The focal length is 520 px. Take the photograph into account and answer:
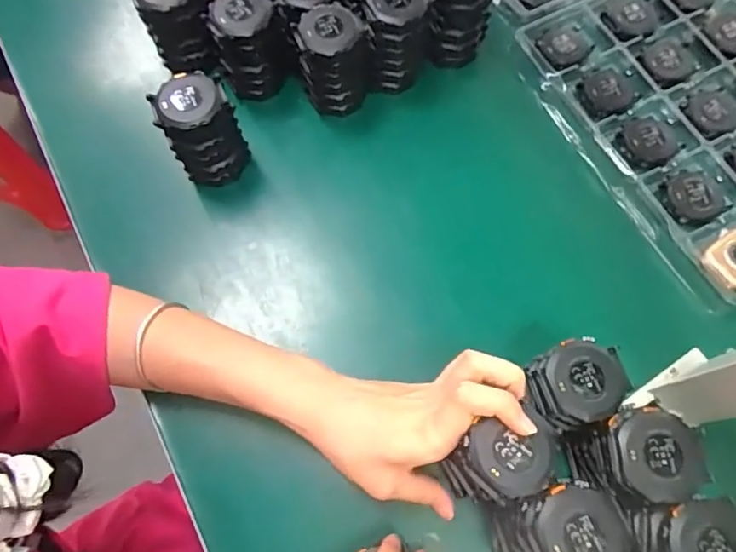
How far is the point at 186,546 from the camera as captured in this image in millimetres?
467

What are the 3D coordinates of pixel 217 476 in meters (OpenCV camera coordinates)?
(-0.107, 0.142, 0.370)

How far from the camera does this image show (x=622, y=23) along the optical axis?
0.480 m

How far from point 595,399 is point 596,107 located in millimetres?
277

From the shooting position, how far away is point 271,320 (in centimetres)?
39.8

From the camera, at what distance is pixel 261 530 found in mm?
358

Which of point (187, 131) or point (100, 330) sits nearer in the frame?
point (100, 330)

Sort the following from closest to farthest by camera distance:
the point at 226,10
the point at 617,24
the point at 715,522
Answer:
the point at 715,522 → the point at 226,10 → the point at 617,24

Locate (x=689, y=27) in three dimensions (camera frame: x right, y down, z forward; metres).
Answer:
(0.296, -0.229, 0.480)

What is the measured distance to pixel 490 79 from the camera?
48.0 centimetres

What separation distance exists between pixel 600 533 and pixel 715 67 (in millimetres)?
419

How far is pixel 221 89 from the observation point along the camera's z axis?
0.390 meters

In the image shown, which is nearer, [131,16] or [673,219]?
[673,219]

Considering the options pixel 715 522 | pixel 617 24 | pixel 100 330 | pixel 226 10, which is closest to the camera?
pixel 715 522

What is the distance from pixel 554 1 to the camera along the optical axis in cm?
48.8

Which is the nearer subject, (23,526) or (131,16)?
(23,526)

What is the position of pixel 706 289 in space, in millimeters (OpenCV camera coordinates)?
(260, 10, 400)

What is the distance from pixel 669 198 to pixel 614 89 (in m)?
0.109

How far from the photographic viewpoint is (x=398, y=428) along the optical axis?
31.2 cm

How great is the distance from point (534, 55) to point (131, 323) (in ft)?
1.344

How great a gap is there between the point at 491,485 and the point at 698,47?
0.442 meters

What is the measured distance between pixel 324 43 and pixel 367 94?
8.5 cm

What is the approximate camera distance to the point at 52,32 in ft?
2.768
